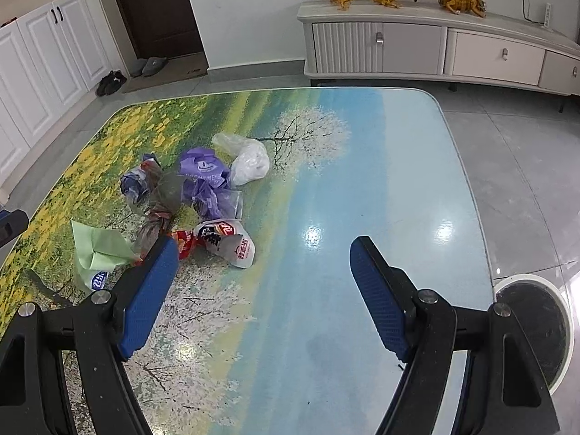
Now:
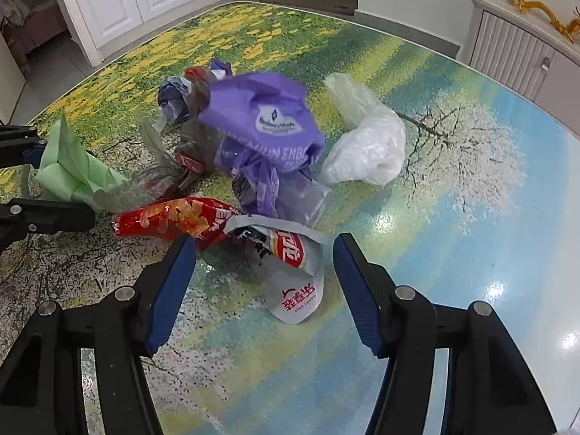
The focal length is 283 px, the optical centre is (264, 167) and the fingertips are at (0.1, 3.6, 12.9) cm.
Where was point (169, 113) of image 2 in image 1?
[132, 195]
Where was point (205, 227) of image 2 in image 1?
[184, 243]
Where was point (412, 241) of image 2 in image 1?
[292, 193]
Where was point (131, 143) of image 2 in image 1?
[115, 224]
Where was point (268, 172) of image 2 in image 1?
[209, 191]
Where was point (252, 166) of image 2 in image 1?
[200, 193]
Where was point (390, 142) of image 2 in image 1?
[257, 155]
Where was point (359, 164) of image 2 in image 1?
[246, 171]
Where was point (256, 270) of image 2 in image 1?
[218, 253]
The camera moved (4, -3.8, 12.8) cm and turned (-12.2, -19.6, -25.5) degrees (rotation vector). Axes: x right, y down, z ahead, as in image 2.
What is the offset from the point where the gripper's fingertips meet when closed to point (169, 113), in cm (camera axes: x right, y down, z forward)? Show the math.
Same point in image 1: (132, 195)
Lens distortion: too large to triangulate
Depth ≈ 20.1 cm
Right of the camera ≈ -7.2 cm
Down from the camera ≈ -4.1 cm
Offset = (right, down, depth) - fingertips = (-7.2, -4.1, 20.1) - (0.1, 3.6, 12.9) = (-7.3, -7.7, 7.2) cm
If I closed now, would that point be between the fingertips? no
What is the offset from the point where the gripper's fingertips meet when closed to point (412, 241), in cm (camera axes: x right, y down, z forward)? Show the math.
Same point in image 1: (292, 193)
Lens distortion: too large to triangulate
Depth ≈ 12.8 cm
Right of the camera ≈ 7.7 cm
Down from the camera ≈ 3.8 cm
Offset = (right, down, depth) - fingertips = (7.7, 3.8, 12.8) - (0.1, 3.6, 12.9) = (7.6, 0.2, -0.1) cm
If I closed now, would that point be between the fingertips? no
